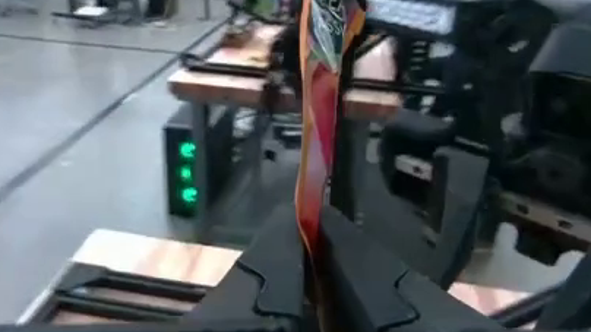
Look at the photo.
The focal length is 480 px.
What's the z-distance of point 12,40 from the camera in feet? Digits only. -> 16.2
What is the direct line distance between point 294,163 and point 47,170 in feet? Digits only. -> 4.6
Given point 177,18 and point 559,141, return the one farther from the camera. -> point 177,18
What's the depth of point 47,170 in this frame in feet? Digits only. -> 8.7
Report the depth value at point 329,113. (in feet) Digits only. -> 0.3
Does point 294,163 appear closer to the camera than point 79,63 in this picture? -> yes
I want to know how far point 12,40 is from point 329,113. (in feet) Digits only. -> 19.4
